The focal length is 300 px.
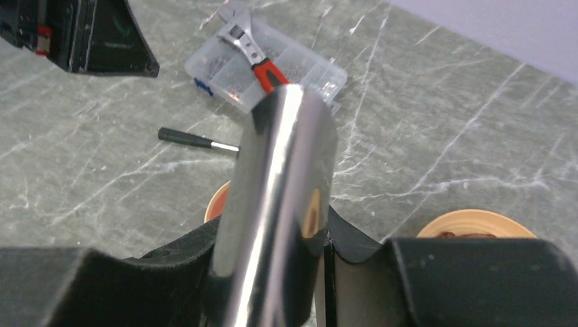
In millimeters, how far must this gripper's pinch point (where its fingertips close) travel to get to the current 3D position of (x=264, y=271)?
71

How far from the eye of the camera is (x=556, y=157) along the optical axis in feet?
1.409

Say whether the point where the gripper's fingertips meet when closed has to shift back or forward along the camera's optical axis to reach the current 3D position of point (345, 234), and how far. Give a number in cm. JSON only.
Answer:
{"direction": "back", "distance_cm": 5.9}

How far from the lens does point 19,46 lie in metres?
0.201

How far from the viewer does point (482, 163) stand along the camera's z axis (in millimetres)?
425

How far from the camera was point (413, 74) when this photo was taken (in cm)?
47.3

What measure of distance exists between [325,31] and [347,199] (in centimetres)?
29.0

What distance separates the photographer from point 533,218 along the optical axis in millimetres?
398

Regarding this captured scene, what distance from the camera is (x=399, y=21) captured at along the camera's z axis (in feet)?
1.675

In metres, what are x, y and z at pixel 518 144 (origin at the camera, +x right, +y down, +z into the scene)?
(0.333, -0.026, 0.435)

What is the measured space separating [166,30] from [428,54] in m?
0.441

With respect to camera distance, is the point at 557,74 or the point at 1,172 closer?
the point at 1,172

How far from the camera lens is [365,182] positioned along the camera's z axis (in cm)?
41.1

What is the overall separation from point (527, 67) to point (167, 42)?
59.8 cm

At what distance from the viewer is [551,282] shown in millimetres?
31

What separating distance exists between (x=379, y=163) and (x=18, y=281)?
41.8cm

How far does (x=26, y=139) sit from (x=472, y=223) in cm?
63.1

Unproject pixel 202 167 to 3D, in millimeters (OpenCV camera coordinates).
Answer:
(-130, 7, 415)

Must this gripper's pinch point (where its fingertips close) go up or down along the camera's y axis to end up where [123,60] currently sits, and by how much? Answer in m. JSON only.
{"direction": "up", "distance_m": 0.102}

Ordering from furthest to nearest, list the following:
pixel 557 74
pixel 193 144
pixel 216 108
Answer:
1. pixel 557 74
2. pixel 216 108
3. pixel 193 144

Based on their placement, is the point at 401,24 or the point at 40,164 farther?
the point at 401,24

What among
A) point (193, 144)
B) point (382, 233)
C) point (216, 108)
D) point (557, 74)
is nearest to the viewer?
point (382, 233)

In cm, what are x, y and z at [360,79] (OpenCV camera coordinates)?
(10.5, -13.2, 46.9)

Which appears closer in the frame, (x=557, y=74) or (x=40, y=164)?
(x=40, y=164)

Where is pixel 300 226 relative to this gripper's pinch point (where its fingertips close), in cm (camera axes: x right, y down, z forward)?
(0.7, 0.0, -6.2)

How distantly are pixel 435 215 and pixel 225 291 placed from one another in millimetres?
384

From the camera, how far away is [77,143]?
0.424 meters
